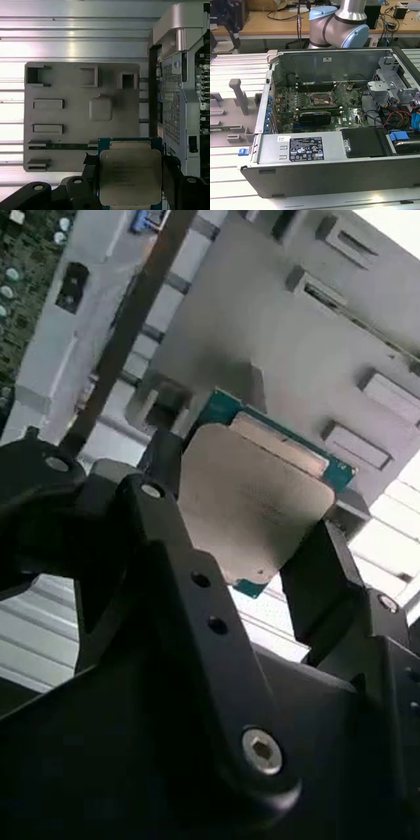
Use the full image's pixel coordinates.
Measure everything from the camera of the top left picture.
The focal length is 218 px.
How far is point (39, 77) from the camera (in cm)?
41.1
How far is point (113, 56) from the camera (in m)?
0.422
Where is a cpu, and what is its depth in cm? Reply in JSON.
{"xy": [130, 176], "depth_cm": 14.9}
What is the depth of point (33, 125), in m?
0.395
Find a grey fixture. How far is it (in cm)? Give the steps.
Location: (82, 112)
Edge pixels: (24, 116), (139, 117)
Size in pixels = √((139 − 24)² + (117 − 116)²) = 115 px
Real size ≈ 21.8 cm
Depth = focal length × real size ÷ size in pixels = 218 × 21.8 ÷ 115 = 41.3 cm
